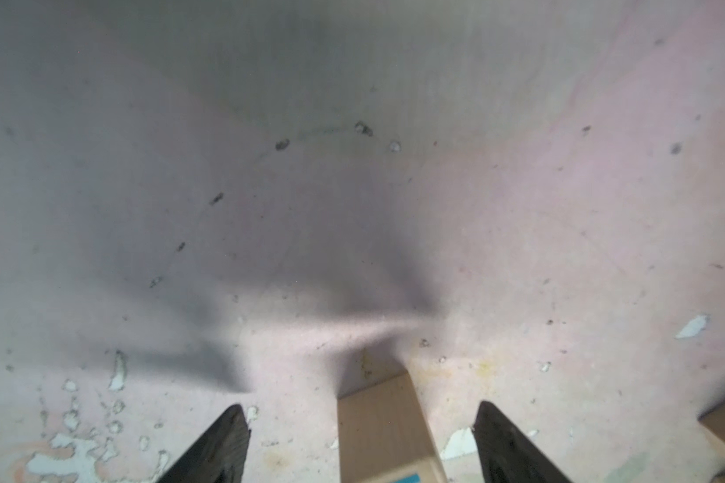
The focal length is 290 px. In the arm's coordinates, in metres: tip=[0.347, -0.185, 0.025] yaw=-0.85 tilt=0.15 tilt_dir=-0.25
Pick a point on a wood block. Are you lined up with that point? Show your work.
Wood block: pixel (388, 450)
Where the gripper would land: (356, 381)
Error right in the picture ~ 0.007 m
Error up in the picture ~ -0.005 m
Picture right, in the arm's axes = (cos(yaw), sin(yaw)) = (cos(-0.85), sin(-0.85)) = (0.660, -0.751)
Picture up, in the arm's axes = (-sin(yaw), cos(yaw)) = (0.751, 0.660)
Move = error right * picture right + error up * picture up = 0.007 * (0.660, -0.751) + (-0.005) * (0.751, 0.660) = (0.001, -0.009) m
New position = tip + move = (0.347, -0.185) + (0.001, -0.009) = (0.348, -0.194) m
Length of the move = sqrt(0.001**2 + (-0.009)**2) = 0.009 m
Lined up (within 0.02 m)? 0.009 < 0.02, so yes
